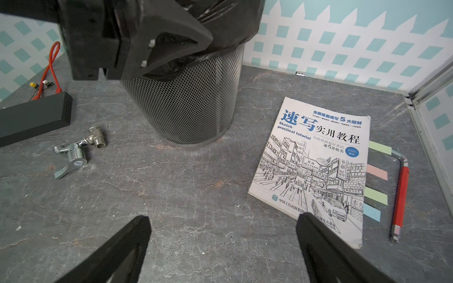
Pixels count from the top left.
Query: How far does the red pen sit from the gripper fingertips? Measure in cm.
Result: 40.0cm
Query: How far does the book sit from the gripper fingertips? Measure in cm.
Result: 31.0cm
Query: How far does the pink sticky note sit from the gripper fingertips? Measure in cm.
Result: 41.0cm
